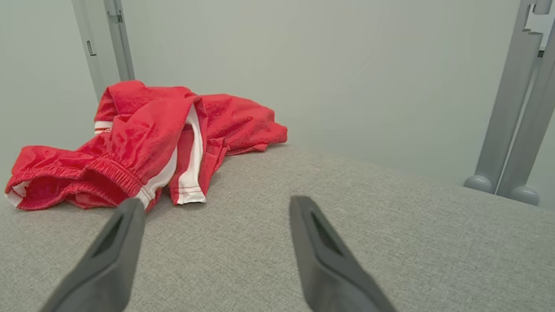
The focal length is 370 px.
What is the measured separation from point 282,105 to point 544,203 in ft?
1.617

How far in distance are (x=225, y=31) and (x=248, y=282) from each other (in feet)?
2.421

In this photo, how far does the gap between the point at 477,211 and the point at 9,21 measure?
33.81 inches

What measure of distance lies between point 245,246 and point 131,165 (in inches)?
4.87

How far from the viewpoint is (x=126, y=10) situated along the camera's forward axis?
1.062 m

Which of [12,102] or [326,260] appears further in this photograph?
[12,102]

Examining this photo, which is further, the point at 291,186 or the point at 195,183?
the point at 291,186

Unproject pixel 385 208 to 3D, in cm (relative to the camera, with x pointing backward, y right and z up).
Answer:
(-35.4, 9.5, -4.8)

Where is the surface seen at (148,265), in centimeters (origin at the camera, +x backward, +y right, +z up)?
(-27.7, -10.2, -8.8)

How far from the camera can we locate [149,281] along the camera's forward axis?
263mm

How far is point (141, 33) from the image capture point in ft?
3.492

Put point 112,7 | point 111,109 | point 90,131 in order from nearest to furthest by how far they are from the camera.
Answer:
point 111,109 → point 90,131 → point 112,7

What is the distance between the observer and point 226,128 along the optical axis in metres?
0.463

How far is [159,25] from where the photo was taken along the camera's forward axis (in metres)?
1.003

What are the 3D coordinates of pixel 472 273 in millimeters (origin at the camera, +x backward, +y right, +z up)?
(-279, 134, -82)

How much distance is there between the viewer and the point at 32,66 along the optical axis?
2.405ft

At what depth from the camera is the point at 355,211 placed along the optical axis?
0.349m

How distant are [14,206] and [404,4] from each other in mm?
649

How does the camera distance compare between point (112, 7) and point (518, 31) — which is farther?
point (112, 7)

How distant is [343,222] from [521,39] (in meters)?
0.442

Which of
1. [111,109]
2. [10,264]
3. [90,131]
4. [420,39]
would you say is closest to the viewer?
[10,264]

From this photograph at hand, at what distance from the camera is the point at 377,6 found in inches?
26.75

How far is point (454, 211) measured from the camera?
356 mm
